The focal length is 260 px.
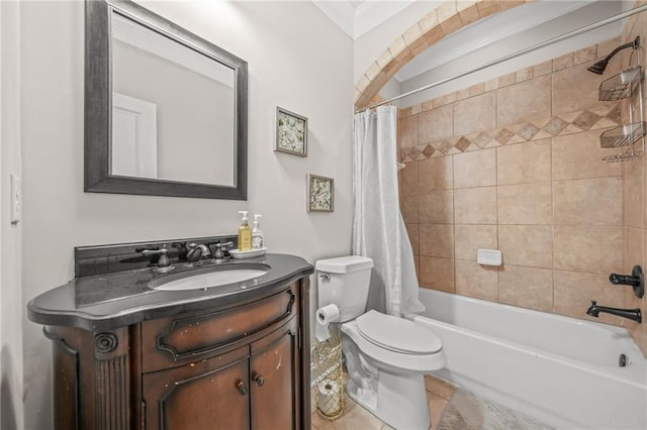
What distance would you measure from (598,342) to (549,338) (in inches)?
9.9

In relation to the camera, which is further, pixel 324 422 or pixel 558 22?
pixel 558 22

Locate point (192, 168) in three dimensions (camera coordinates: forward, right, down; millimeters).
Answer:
(1209, -605, -217)

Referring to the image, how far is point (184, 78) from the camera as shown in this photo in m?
1.19

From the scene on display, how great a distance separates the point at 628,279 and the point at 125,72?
8.39 feet

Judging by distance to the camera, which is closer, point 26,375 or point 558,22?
point 26,375

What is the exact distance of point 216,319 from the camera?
0.67 metres

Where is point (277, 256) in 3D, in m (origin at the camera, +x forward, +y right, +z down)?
(1.27, -0.22, 0.20)

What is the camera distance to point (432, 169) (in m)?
2.55

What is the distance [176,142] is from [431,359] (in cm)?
157

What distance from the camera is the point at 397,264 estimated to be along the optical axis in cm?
186

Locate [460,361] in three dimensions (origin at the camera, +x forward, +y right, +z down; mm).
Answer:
(1640, 859, 923)

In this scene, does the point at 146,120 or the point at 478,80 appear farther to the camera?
the point at 478,80

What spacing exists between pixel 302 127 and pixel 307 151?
15 cm

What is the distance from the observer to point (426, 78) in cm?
265

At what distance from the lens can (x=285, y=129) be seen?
1557 mm

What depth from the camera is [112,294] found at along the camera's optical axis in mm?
662

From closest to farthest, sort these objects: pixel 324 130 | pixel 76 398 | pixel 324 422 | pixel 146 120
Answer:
pixel 76 398
pixel 146 120
pixel 324 422
pixel 324 130

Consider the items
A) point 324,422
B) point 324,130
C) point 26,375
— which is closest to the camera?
point 26,375

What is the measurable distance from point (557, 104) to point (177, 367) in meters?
2.72

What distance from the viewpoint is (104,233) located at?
37.5 inches

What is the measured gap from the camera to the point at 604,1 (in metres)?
1.80

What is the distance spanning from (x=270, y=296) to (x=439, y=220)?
2122mm
